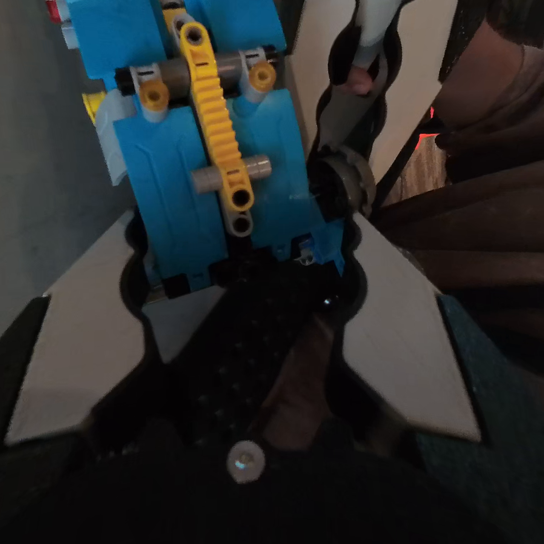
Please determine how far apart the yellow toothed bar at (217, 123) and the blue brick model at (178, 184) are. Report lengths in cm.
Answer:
They're about 2.2 cm apart.
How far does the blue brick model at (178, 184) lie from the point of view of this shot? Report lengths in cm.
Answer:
About 10.0 cm from the camera.
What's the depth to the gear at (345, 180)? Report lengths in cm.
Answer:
Roughly 14.4 cm from the viewpoint.
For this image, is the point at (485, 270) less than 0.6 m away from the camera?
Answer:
yep
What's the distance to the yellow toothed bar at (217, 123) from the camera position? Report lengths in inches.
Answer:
It's 3.7 in away.
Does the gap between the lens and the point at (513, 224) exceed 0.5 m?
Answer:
nope
